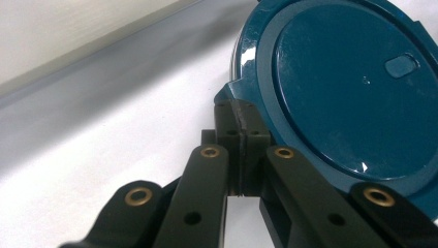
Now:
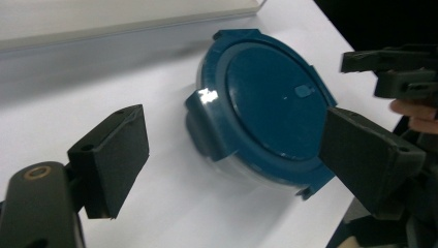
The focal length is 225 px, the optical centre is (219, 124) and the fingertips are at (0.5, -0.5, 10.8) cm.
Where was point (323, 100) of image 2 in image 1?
[436, 78]
